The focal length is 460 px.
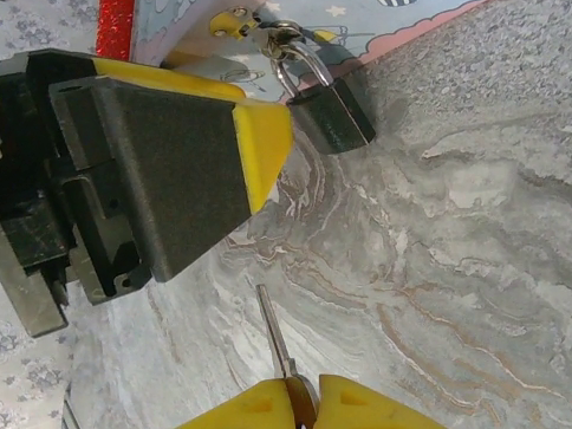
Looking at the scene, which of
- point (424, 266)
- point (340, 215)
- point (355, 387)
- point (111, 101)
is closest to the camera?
point (355, 387)

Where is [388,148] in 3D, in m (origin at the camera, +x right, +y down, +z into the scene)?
(0.041, -0.027, 0.186)

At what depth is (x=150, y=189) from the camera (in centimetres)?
12.9

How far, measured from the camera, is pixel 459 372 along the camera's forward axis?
0.147 m

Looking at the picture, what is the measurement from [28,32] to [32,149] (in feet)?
2.329

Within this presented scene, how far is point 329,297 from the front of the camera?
0.207 metres

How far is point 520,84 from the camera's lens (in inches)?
5.55

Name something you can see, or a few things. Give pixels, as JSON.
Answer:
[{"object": "key", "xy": [275, 331]}]

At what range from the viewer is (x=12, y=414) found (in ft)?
2.233

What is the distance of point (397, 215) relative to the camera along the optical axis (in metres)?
0.178

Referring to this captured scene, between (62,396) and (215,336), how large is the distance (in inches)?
22.00

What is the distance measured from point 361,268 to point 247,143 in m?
0.080

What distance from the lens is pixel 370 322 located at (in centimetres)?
18.4

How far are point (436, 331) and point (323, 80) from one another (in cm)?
10.1

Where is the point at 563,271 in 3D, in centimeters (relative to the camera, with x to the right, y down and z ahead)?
(7.6, 1.6, 12.4)

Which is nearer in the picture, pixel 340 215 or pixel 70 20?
pixel 340 215

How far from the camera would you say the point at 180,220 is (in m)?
0.136

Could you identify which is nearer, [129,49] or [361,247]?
[361,247]
